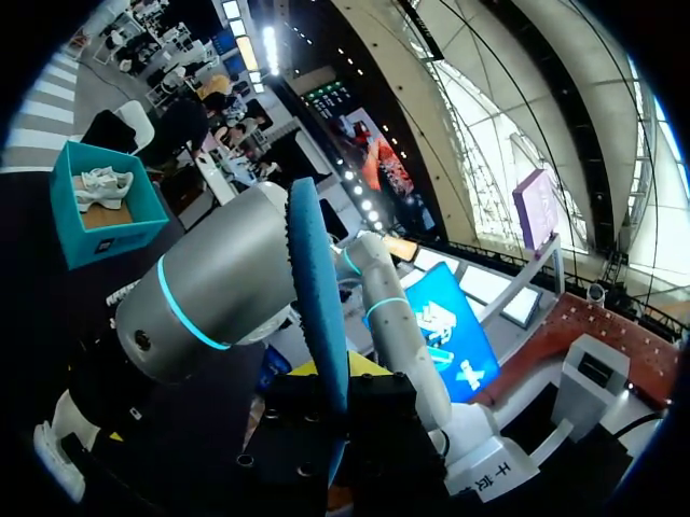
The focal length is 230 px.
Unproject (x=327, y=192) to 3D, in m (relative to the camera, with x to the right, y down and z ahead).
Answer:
(-0.478, -2.210, 6.779)

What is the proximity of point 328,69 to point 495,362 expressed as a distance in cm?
829.8

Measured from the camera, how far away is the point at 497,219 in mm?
4748

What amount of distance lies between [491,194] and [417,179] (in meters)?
2.146

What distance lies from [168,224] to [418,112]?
5998 mm

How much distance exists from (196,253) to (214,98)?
6.615 ft

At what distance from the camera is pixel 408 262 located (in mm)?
5602

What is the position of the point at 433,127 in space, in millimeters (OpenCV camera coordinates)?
(2351, -3520, 4782)

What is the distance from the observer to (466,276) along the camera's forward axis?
360.5 centimetres

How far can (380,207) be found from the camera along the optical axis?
657.0cm

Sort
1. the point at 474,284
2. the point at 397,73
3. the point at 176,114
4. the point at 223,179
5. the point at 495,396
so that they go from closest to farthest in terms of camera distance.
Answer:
1. the point at 176,114
2. the point at 495,396
3. the point at 223,179
4. the point at 474,284
5. the point at 397,73

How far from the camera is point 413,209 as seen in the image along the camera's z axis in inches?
253.17

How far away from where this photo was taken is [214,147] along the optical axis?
6.961 ft

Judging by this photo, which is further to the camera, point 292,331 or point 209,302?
point 292,331

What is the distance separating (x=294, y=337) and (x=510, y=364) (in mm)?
3046

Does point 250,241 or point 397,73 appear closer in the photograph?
point 250,241

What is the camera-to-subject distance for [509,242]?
175.41 inches

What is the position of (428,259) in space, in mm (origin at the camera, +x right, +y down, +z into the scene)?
(1957, -114, 4955)

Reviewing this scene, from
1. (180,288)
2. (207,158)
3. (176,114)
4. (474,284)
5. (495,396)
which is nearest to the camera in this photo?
(180,288)

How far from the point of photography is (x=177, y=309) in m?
0.119

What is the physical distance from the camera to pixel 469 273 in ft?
11.825

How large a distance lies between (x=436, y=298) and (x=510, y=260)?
4186mm

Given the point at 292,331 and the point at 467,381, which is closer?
the point at 467,381
